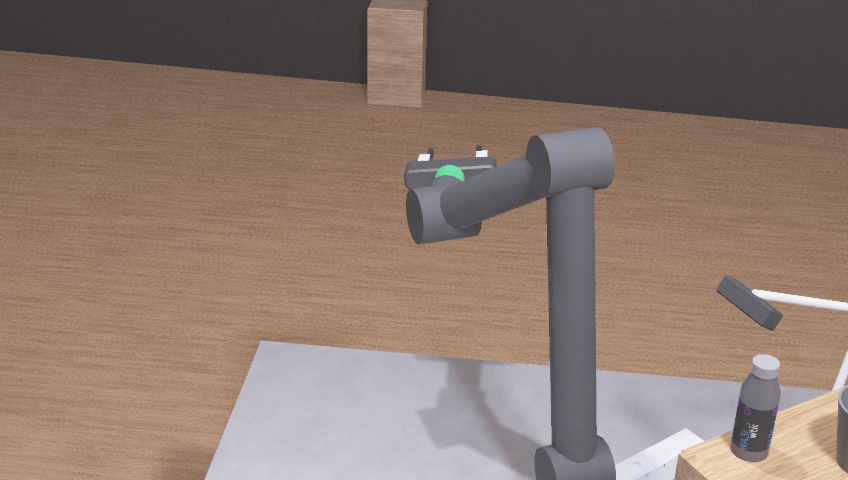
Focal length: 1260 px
Tell me whether the bottle at pixel (757,410) is closer to the camera than the point at (589,117). Answer yes or no.
Yes.
Tell me whether the point at (172,354) is closer to the camera than the point at (631,375). Answer yes or no.
No.
Tell me whether the point at (135,190) is closer to the camera than the point at (537,465). Answer yes or no.
No.
